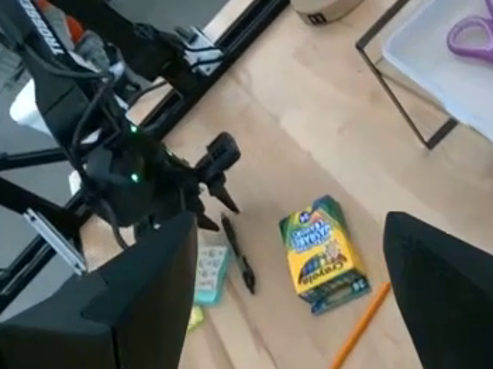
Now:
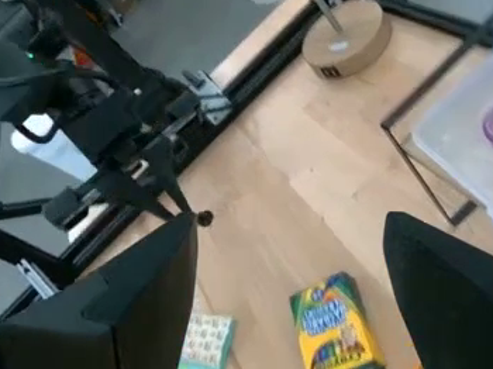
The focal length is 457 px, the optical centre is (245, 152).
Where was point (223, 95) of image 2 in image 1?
[215, 47]
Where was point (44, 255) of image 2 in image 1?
[49, 205]
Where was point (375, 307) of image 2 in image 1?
[357, 224]
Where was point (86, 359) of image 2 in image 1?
on the gripper
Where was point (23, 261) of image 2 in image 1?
[29, 210]
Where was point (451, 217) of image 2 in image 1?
[427, 141]
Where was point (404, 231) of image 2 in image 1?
on the gripper
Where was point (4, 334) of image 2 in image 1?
on the gripper
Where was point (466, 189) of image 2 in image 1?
[429, 93]
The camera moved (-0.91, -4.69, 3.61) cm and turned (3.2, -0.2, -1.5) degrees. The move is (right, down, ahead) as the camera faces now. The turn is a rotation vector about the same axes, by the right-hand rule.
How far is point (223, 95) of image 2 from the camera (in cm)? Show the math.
Same point in image 1: (215, 47)
Lens distortion: small
Without the rotation = (215, 47) rotated by (-3.2, 0.2, 1.5) degrees = (219, 73)
Parallax in y = 73 - 95 = -22 px
Pixels from centre = 73 - 152 = -79 px
Depth = (focal length · move down - pixels from centre · move ahead) / parallax = (457 · (-4.69) - (-79) · 3.61) / (-22) = (-2143.33 - (-285.19)) / (-22) = -1858.14 / (-22) = 84.5 cm
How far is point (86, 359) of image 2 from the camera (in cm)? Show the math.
Same point in image 1: it moves with the camera, so can't triangulate
Estimated depth ≈ 5.0 cm
